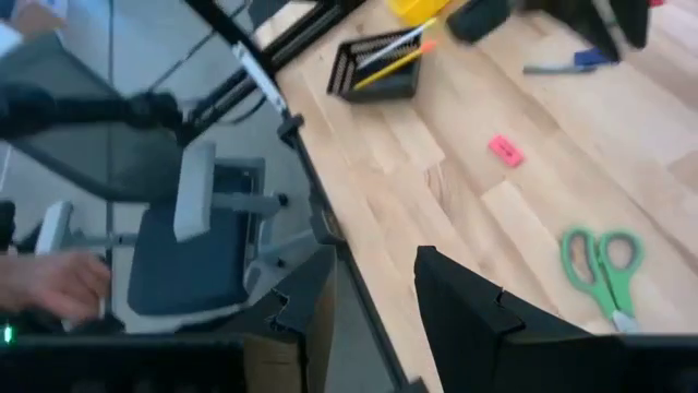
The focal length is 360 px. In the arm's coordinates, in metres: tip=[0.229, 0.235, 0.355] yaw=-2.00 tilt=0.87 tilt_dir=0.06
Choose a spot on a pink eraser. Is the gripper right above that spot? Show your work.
Pink eraser: pixel (500, 145)
Where the gripper would land: (509, 318)
Error right in the image ≈ 0.023 m (measured parallel to the ground, though from here the point appears left of the landing spot)
Error up in the image ≈ 0.227 m
Image right, in the arm's axes = (cos(yaw), sin(yaw)) = (cos(-2.00), sin(-2.00)) = (-0.416, -0.909)
Image up, in the arm's axes = (-sin(yaw), cos(yaw)) = (0.909, -0.416)
Move = error right × image right + error up × image up = 0.023 × (-0.416, -0.909) + 0.227 × (0.909, -0.416) = (0.197, -0.115) m
Goal = tip + move = (0.229, 0.235) + (0.197, -0.115) = (0.426, 0.120) m
Length of the move = √(0.197² + (-0.115)²) = 0.228 m
Lined up (within 0.02 m)? 0.228 ≥ 0.02, so no
